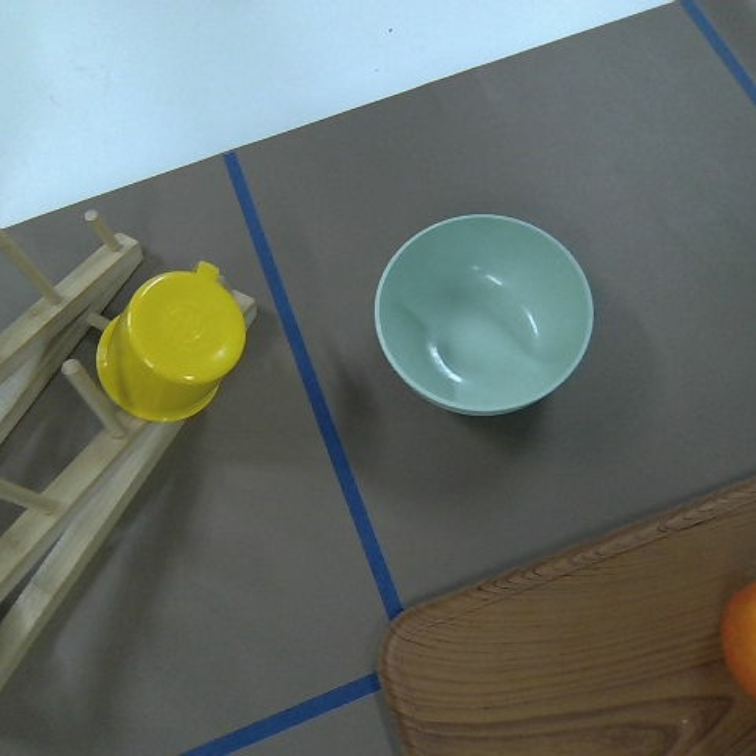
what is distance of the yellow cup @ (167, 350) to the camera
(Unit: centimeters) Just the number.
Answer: 39.9
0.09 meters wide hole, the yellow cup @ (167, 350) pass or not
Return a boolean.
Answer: True
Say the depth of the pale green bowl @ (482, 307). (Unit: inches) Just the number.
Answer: 20.2
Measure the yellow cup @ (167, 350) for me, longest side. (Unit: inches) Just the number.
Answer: 3.8
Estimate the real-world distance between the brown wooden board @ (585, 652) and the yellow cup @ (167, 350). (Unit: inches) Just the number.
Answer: 11.5
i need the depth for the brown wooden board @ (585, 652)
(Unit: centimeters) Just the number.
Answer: 42.3
